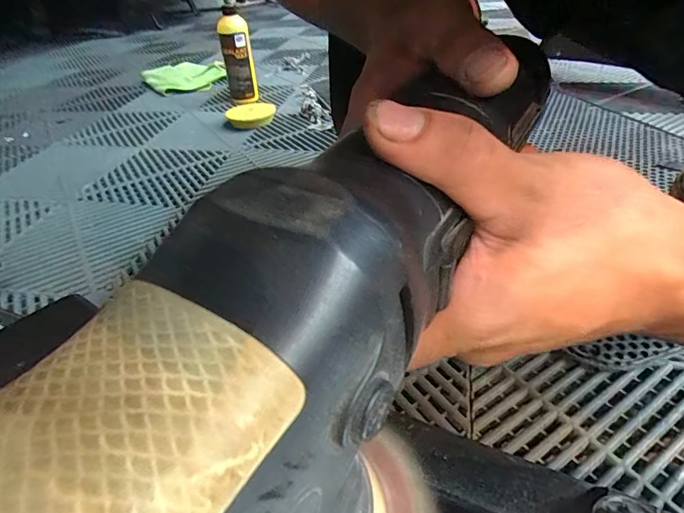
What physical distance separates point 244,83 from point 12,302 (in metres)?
0.65

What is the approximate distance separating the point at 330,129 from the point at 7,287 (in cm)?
56.0

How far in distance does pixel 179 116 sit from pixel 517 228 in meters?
0.92

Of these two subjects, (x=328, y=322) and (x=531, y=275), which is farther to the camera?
(x=531, y=275)

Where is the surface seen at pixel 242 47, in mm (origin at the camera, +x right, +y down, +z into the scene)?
(-209, -437, 912)

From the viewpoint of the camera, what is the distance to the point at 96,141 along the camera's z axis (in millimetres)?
849

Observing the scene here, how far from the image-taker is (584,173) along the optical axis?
0.14m

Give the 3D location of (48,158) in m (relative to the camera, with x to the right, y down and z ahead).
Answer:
(-0.533, -0.177, 0.790)

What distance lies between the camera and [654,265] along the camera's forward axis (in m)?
0.14

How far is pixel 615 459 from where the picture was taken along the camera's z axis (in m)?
0.30

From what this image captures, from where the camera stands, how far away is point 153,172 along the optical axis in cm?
72.5

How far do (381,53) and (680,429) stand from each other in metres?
0.34

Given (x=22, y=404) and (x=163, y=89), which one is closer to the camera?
(x=22, y=404)

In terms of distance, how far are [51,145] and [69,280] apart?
0.47 metres

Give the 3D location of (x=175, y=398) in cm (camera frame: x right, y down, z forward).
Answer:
(-3.1, 2.6, 8.1)

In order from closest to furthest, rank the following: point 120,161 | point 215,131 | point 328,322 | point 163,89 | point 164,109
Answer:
1. point 328,322
2. point 120,161
3. point 215,131
4. point 164,109
5. point 163,89

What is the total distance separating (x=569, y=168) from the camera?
5.61 inches

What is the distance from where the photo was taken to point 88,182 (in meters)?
0.70

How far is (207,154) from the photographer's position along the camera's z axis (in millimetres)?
771

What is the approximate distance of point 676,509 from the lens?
275 mm

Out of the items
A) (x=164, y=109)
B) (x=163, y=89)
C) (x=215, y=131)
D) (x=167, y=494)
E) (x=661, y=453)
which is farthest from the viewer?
(x=163, y=89)

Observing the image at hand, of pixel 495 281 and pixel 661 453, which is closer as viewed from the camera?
pixel 495 281

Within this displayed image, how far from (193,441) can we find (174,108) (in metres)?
1.00
